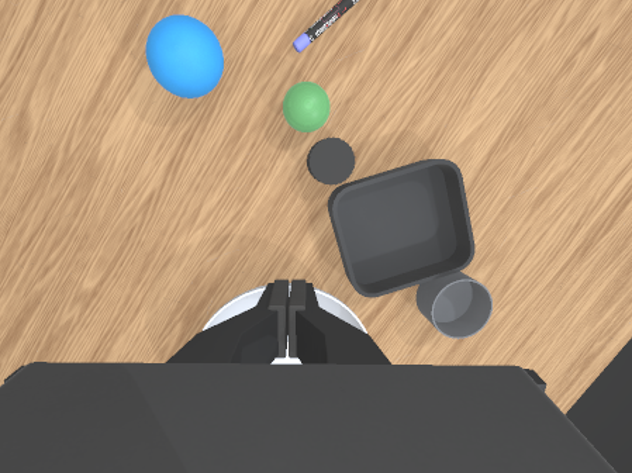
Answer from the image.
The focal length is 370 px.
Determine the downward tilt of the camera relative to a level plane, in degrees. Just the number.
77

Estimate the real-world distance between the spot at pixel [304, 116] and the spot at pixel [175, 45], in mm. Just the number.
103

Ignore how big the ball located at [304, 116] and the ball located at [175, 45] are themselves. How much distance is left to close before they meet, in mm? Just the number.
51

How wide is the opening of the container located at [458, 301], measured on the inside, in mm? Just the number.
56

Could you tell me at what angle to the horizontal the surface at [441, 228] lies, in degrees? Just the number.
0

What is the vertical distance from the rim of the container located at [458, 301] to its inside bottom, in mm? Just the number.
34

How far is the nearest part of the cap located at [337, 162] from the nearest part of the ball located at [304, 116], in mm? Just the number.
9

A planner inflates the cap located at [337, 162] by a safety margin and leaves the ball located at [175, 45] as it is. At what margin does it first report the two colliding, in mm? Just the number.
90

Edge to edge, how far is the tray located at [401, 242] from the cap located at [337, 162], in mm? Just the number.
5

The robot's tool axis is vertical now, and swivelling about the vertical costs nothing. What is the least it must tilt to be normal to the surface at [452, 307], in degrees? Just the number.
0

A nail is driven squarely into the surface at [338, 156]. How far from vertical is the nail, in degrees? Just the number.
0

